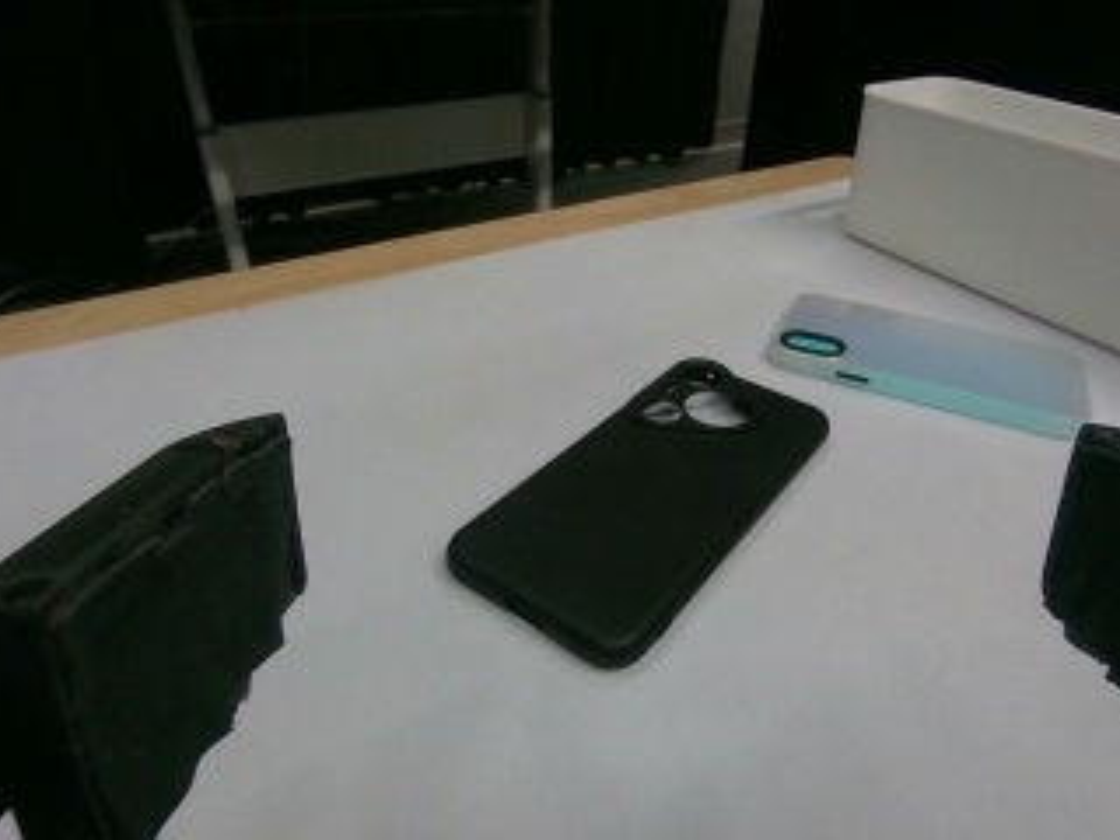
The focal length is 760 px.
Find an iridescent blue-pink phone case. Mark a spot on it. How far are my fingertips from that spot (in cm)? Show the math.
Where the fingertips would meet: pixel (669, 434), depth ≈ 11.2 cm
Iridescent blue-pink phone case: pixel (925, 362), depth ≈ 38.1 cm
Ahead = object depth - fingertip depth = 38.1 - 11.2 = 26.9 cm
Right of the fingertips ≈ 15.3 cm
Down from the fingertips ≈ -3.2 cm
Total distance = √(ahead² + right² + down²) = √(26.9² + 15.3² + (-3.2)²) = 31.1 cm
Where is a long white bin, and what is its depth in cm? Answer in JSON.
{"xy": [1104, 218], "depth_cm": 38.1}
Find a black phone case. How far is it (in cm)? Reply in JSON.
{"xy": [642, 509], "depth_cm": 27.4}
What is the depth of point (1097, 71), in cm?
97.4
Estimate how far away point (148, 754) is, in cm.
6.5
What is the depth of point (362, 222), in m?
2.10
